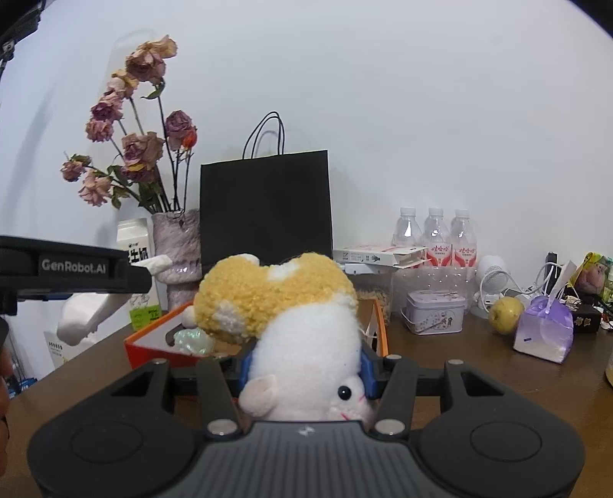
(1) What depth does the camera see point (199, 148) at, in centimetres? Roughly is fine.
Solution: roughly 60 centimetres
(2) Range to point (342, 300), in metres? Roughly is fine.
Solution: roughly 0.14 metres
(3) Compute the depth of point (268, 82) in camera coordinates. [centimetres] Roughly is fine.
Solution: roughly 55 centimetres
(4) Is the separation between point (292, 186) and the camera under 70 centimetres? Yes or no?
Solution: yes
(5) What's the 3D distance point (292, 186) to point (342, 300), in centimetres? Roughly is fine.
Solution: roughly 38 centimetres
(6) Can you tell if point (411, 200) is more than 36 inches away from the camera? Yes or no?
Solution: no
